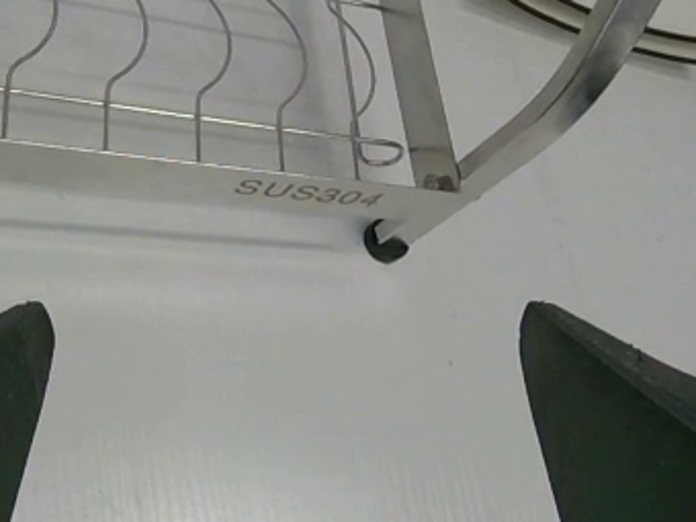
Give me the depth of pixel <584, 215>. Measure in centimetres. 50 centimetres
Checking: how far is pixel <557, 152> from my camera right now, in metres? 0.50 metres
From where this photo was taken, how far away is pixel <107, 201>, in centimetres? 35 centimetres
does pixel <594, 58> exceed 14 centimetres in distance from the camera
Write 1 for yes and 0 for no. 1
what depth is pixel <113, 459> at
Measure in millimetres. 313 millimetres
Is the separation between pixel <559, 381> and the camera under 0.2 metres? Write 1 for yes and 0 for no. 1
